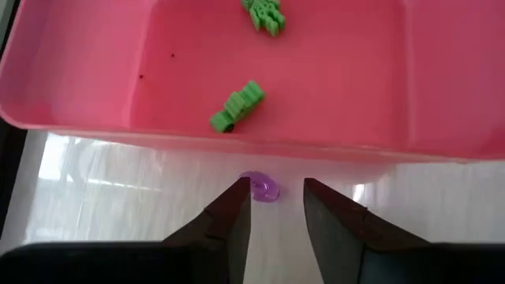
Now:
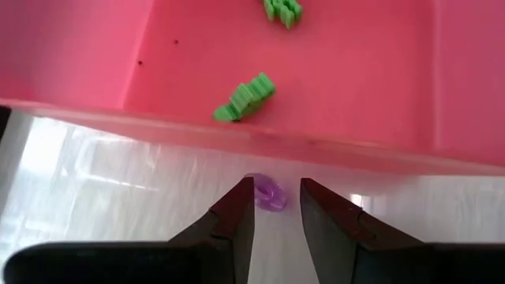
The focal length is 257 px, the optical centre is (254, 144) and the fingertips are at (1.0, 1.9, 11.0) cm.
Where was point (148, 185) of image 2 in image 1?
[157, 186]
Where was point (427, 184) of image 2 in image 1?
[403, 170]
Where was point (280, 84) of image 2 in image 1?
[269, 89]
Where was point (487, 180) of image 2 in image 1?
[457, 166]
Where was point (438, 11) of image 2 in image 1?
[409, 12]
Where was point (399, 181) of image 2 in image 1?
[379, 169]
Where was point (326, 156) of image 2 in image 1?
[311, 153]
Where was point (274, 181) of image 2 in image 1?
[269, 177]
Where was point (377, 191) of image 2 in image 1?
[360, 178]
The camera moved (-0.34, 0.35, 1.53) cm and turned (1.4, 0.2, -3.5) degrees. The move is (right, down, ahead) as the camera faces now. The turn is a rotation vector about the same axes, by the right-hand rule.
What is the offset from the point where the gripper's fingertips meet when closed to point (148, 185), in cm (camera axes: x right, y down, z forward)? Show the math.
Match in image 1: (157, 186)
Lens distortion: small
Without the rotation = (157, 186) rotated by (-1.4, -0.2, 3.5) degrees = (153, 186)
Disparity in x = 153 - 148 = 5 px, too small to triangulate
Depth ≈ 13.3 cm
Right of the camera = (x - centre x) · depth / focal length = (148 - 254) · 13.3 / 257 = -5.5 cm
Down from the camera = (y - centre y) · depth / focal length = (185 - 144) · 13.3 / 257 = 2.1 cm
Offset = (right, down, depth) - fingertips = (-5.5, 2.1, 13.3) - (1.0, 1.9, 11.0) = (-6.5, 0.2, 2.3) cm
Between the fingers? no
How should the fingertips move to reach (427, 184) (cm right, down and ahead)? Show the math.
Match in image 1: (403, 170)
Lens distortion: small
Without the rotation = (403, 170) rotated by (-1.4, -0.2, 3.5) degrees = (400, 185)
Disparity in x = 400 - 427 = -27 px
Pixels from centre = 400 - 254 = 146 px
Depth = (focal length · move right - pixels from centre · move ahead) / disparity = (257 · (-0.34) - 146 · 1.53) / (-27) = (-87.38 - 223.38) / (-27) = -310.76 / (-27) = 11.5 cm
Right of the camera = (x - centre x) · depth / focal length = (427 - 254) · 11.5 / 257 = 7.7 cm
Down from the camera = (y - centre y) · depth / focal length = (184 - 144) · 11.5 / 257 = 1.8 cm
Offset = (right, down, depth) - fingertips = (7.7, 1.8, 11.5) - (1.0, 1.9, 11.0) = (6.7, -0.1, 0.5) cm
Between the fingers? no
